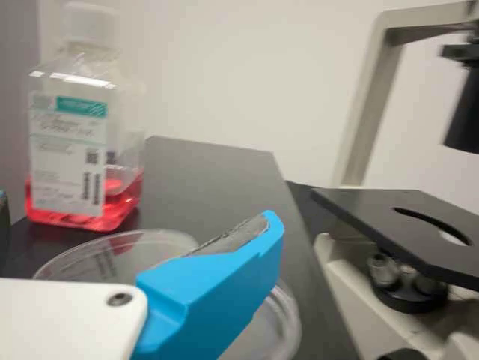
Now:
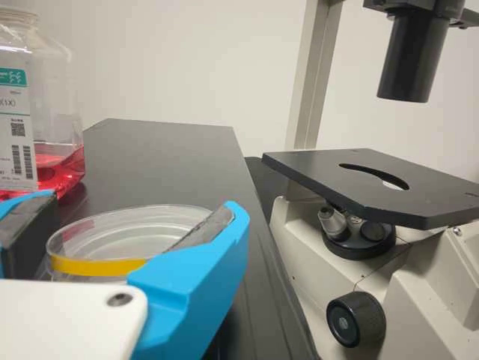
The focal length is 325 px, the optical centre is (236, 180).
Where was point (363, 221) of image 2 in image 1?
[417, 273]
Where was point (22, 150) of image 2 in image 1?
[93, 177]
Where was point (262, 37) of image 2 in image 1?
[305, 63]
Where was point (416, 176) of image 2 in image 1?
[476, 230]
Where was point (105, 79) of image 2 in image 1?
[150, 94]
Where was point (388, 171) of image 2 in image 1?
[447, 222]
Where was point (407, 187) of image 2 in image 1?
[470, 243]
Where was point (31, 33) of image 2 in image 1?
[113, 66]
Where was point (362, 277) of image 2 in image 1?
[413, 332]
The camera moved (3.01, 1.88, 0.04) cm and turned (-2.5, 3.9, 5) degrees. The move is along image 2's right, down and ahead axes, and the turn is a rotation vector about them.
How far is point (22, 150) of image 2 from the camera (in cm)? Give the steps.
Same point in image 1: (93, 177)
Lens distortion: small
With the camera's turn undone = (93, 177) rotated by (2.5, -3.9, -5) degrees = (65, 176)
Parallax in x = 65 - 22 = 43 px
Pixels from centre = 65 - 236 = -171 px
Depth = (focal length · move right - pixels from centre · move ahead) / parallax = (325 · 3.01 - (-171) · 0.04) / 43 = (978.25 - (-6.84)) / 43 = 985.09 / 43 = 22.9 cm
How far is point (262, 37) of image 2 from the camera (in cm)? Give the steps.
Same point in image 1: (305, 63)
Lens distortion: small
With the camera's turn undone = (305, 63) rotated by (2.5, -3.9, -5) degrees = (272, 43)
Parallax in x = 272 - 262 = 10 px
Pixels from centre = 272 - 236 = 36 px
Depth = (focal length · move right - pixels from centre · move ahead) / parallax = (325 · 3.01 - 36 · 0.04) / 10 = (978.25 - 1.44) / 10 = 976.81 / 10 = 97.7 cm
